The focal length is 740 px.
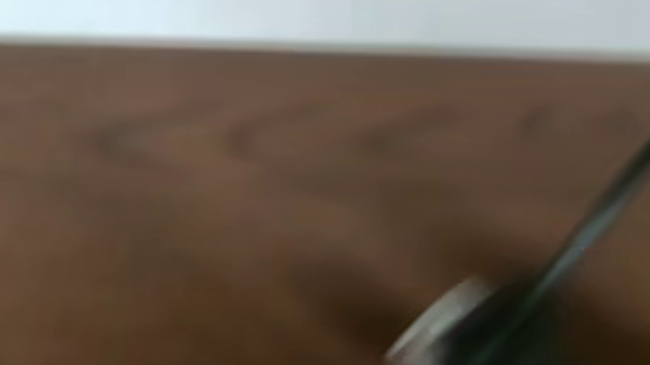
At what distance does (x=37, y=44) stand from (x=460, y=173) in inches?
13.11

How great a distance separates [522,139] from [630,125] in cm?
11.1

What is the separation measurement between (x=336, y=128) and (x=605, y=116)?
24.2cm

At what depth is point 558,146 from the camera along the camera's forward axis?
0.600 metres

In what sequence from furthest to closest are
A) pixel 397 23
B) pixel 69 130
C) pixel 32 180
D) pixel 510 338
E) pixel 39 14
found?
pixel 397 23
pixel 39 14
pixel 69 130
pixel 32 180
pixel 510 338

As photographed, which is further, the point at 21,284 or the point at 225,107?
the point at 225,107

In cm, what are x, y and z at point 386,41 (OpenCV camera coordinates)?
(5.0, -11.6, 62.2)

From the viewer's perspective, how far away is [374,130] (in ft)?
1.864

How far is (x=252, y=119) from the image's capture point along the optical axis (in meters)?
0.548

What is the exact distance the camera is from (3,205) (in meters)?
0.456

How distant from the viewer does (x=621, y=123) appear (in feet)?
2.087

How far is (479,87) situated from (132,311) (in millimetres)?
349

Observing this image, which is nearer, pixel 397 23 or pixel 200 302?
pixel 200 302

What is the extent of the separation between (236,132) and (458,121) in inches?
7.09

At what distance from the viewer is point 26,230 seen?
1.469 ft

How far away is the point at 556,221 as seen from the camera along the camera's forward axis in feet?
1.795

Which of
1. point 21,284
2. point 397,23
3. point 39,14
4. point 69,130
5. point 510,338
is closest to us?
point 510,338

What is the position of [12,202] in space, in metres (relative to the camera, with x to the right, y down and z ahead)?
(-0.198, 0.013, 0.458)

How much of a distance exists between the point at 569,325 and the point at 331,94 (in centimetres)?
24.6

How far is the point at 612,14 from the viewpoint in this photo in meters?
0.651

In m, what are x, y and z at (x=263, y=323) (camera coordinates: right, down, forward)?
(-0.037, 0.085, 0.441)

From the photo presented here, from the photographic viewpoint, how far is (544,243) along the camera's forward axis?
529 mm

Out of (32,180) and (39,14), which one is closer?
(32,180)
